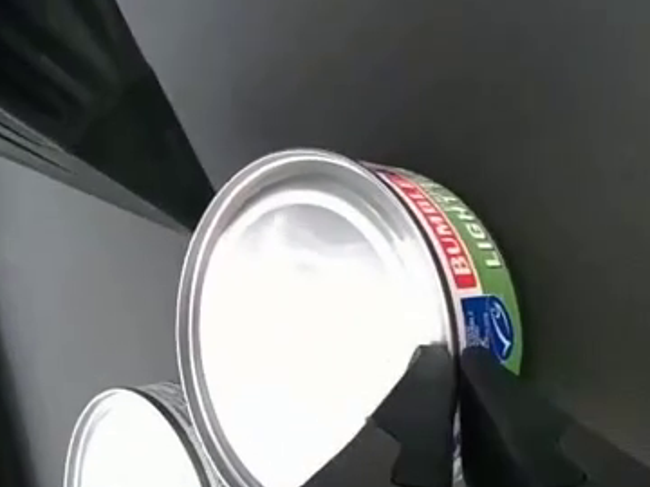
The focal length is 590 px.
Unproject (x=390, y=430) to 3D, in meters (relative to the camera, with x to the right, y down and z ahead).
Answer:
(0.008, 0.022, 0.068)

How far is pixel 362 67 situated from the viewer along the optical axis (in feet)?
0.522

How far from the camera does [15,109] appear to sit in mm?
134

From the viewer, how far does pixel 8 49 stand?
5.33 inches

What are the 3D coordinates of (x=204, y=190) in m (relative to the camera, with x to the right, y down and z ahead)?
(-0.030, -0.014, 0.158)

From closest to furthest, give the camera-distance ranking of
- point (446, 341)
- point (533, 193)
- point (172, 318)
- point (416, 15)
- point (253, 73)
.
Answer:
point (446, 341) → point (533, 193) → point (416, 15) → point (253, 73) → point (172, 318)

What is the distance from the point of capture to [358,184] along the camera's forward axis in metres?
0.118

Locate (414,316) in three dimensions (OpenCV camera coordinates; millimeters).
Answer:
(17, 14, 111)

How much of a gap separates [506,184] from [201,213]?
0.078 m

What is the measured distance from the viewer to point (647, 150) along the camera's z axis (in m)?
0.107

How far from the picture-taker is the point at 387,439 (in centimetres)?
6.6

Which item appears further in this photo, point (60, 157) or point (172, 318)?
point (172, 318)

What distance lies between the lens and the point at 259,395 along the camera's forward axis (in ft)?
0.469

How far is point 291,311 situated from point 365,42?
0.245 ft

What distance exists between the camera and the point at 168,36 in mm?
226

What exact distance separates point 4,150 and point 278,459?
3.64 inches

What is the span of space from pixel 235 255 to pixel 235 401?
0.119 feet

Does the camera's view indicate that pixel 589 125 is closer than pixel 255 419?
Yes

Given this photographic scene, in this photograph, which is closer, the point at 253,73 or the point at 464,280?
the point at 464,280

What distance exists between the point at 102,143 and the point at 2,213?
0.235 m

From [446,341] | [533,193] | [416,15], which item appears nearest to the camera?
[446,341]

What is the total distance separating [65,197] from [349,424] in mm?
212

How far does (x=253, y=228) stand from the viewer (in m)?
0.140
